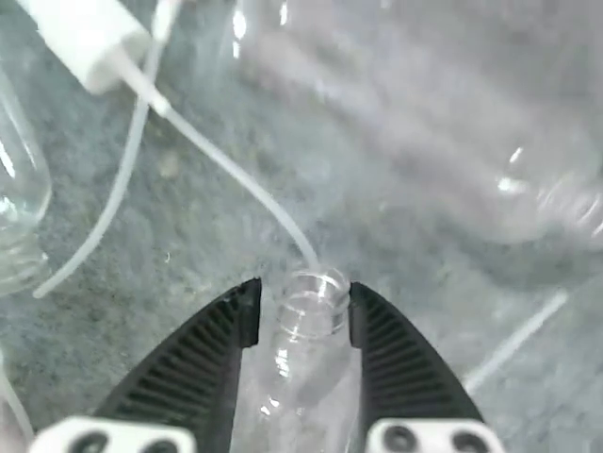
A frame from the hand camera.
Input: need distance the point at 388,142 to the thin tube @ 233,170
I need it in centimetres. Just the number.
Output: 5
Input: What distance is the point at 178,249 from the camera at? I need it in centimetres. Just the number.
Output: 15
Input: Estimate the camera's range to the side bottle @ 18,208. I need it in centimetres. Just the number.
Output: 15
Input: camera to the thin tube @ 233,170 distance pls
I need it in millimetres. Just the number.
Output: 143
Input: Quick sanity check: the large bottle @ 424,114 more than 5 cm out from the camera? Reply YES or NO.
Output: YES
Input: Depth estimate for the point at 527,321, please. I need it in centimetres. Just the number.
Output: 15
